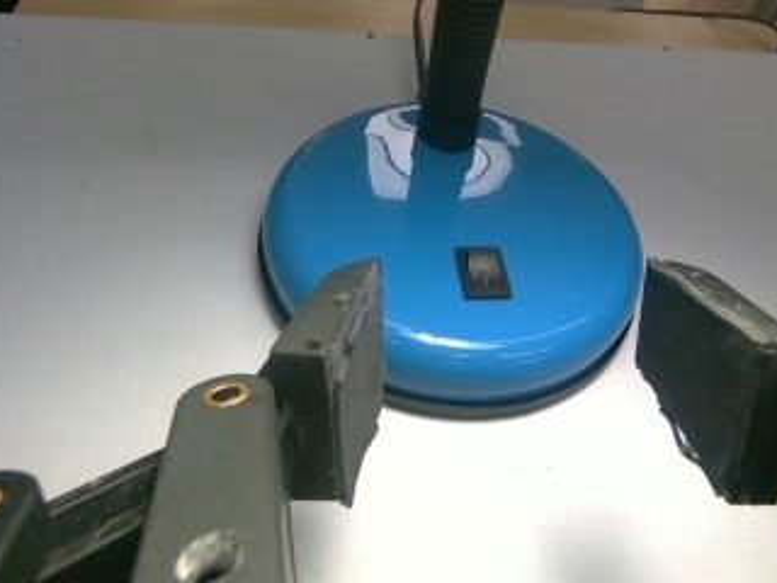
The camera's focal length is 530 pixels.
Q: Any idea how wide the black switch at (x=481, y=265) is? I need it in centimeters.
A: 1.5
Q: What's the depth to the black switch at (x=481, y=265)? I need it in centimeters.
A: 17.2
